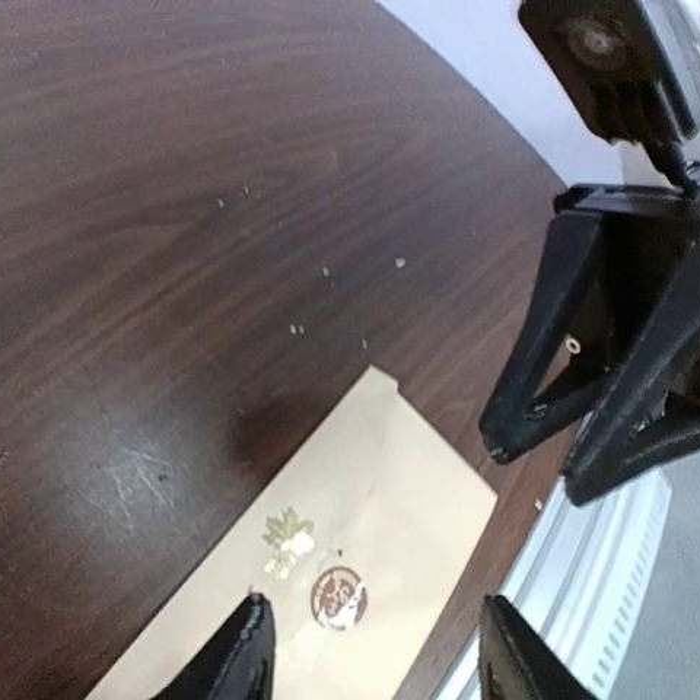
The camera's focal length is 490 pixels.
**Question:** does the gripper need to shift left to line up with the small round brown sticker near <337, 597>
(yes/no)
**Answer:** Yes

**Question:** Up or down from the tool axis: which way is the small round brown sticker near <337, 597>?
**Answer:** down

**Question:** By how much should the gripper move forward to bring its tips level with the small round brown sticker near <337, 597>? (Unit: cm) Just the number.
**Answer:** 8.3

